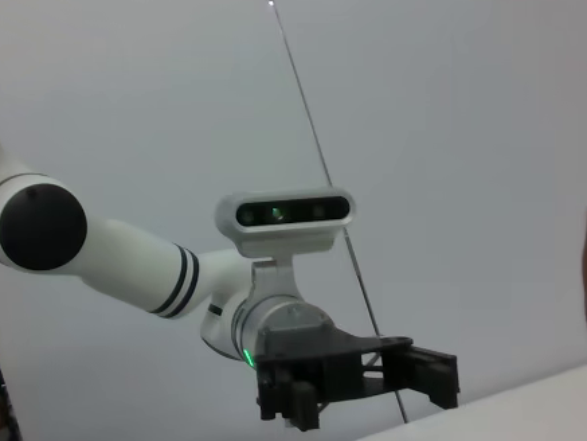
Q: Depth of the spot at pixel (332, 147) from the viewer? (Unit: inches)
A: 35.1
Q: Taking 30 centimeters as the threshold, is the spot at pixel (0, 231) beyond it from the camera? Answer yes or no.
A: yes
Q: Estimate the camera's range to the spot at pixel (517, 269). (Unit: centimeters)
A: 90.3
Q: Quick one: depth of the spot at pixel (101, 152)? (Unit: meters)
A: 0.889
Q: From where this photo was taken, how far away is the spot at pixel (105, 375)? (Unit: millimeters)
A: 896
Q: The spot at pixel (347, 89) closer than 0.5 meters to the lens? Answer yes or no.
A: no
